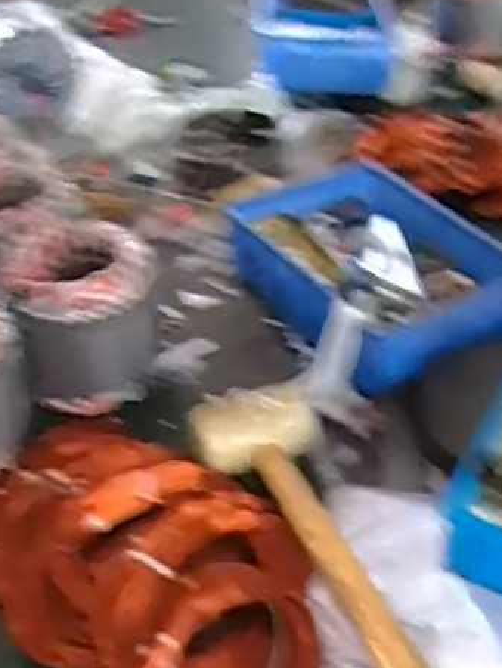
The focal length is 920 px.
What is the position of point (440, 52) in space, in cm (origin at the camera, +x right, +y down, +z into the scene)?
(30.6, -45.3, 148.9)

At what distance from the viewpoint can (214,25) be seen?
5.573 feet

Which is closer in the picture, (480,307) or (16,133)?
(480,307)

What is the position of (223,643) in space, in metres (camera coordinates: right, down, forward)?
(-0.020, 0.222, 0.651)

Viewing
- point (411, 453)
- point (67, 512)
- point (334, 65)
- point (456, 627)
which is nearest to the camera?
point (456, 627)

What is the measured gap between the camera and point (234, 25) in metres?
1.679

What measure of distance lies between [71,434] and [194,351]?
17.1 cm

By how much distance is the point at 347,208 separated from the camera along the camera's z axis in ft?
3.493

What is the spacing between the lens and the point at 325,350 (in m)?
0.861

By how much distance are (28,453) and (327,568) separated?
0.924 ft

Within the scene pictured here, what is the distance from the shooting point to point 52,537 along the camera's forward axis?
2.209 ft

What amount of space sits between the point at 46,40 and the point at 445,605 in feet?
3.306

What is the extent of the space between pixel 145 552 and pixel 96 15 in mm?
1286

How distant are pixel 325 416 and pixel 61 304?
0.854 feet

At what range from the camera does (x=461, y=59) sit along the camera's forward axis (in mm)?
1439

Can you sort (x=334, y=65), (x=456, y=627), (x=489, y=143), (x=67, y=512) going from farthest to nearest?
(x=334, y=65), (x=489, y=143), (x=67, y=512), (x=456, y=627)

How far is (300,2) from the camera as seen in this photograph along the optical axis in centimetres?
148.9

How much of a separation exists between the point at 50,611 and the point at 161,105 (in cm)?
78.3

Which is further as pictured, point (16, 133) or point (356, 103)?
point (356, 103)

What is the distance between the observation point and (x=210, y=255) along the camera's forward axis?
1060mm

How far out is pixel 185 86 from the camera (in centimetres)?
129.8

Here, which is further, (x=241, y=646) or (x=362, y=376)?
(x=362, y=376)

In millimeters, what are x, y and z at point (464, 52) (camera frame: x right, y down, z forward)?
(333, -439, 1442)
